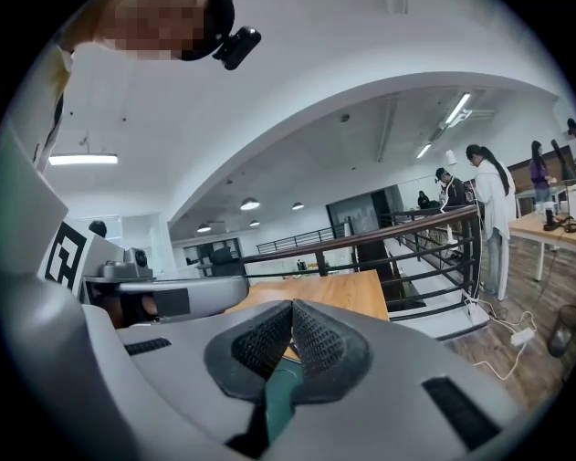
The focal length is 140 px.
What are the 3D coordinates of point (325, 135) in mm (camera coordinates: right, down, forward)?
(994, -2566, 3226)

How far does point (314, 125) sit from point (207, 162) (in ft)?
8.386

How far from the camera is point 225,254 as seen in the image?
144.6 cm

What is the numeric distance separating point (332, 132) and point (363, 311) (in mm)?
4085

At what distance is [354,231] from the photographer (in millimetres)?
6349

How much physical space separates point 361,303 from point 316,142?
4.130 metres

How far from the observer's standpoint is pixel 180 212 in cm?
258.9

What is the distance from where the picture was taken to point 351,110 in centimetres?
236.4

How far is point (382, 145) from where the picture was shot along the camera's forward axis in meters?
3.733

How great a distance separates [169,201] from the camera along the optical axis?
8.699 feet

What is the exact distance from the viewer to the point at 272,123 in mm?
1222

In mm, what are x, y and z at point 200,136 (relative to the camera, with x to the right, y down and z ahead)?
(-1509, -1612, 1882)

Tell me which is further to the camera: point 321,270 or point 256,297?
point 321,270

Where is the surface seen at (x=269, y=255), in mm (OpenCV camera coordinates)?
(-190, 257, 1417)

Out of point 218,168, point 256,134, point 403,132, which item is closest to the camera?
point 256,134

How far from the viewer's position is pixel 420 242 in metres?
1.883

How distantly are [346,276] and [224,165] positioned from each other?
6.223 ft

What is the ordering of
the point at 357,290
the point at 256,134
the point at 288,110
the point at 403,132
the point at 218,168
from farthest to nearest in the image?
the point at 403,132 > the point at 218,168 > the point at 256,134 > the point at 288,110 > the point at 357,290

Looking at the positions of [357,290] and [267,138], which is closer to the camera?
[357,290]

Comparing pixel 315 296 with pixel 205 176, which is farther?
pixel 205 176

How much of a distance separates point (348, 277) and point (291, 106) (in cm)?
161.2

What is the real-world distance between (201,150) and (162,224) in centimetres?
184.6

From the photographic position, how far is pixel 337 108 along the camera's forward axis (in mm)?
1049
